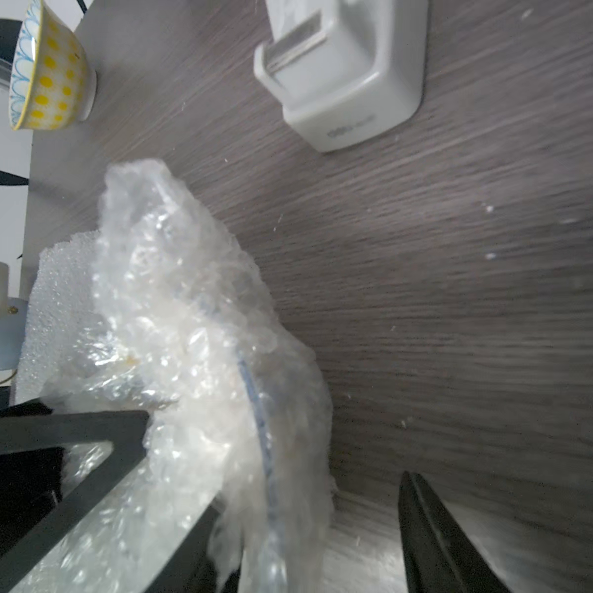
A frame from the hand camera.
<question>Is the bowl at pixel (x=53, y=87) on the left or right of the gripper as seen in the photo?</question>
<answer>Left.</answer>
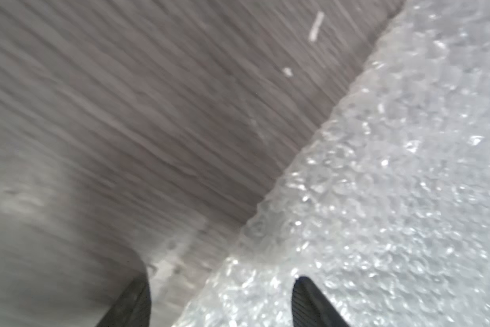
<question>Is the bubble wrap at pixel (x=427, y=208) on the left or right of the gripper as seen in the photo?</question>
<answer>Right.</answer>
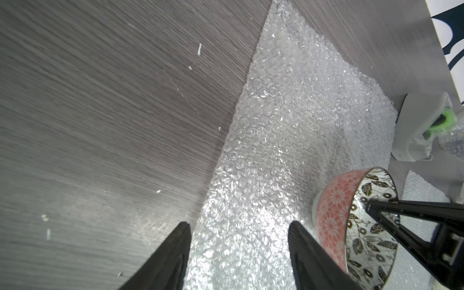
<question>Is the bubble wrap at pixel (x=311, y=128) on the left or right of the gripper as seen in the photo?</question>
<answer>Right.</answer>
